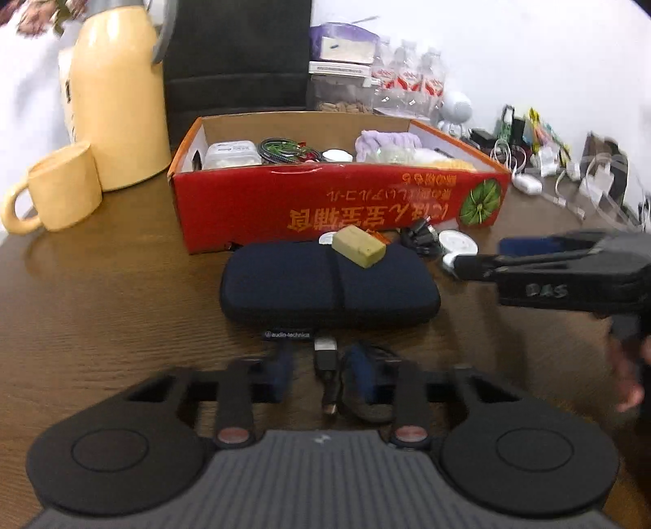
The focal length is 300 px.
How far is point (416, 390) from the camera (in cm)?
7.9
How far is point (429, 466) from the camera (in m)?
0.05
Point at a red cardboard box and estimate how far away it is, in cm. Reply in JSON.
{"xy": [338, 204], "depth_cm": 23.6}
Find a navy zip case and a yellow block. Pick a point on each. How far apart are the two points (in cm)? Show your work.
Navy zip case: pixel (330, 285), depth ~ 18.0 cm
Yellow block: pixel (358, 246), depth ~ 19.4 cm
Offset in the image plane ~ 3.0 cm
Depth offset = 19.4 - 18.0 = 1.4 cm
Distance = sqrt(offset in the image plane**2 + depth offset**2) = sqrt(3.0**2 + 1.4**2) = 3.3 cm
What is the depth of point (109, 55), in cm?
21.5
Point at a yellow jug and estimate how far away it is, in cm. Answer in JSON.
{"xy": [118, 102], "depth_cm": 25.7}
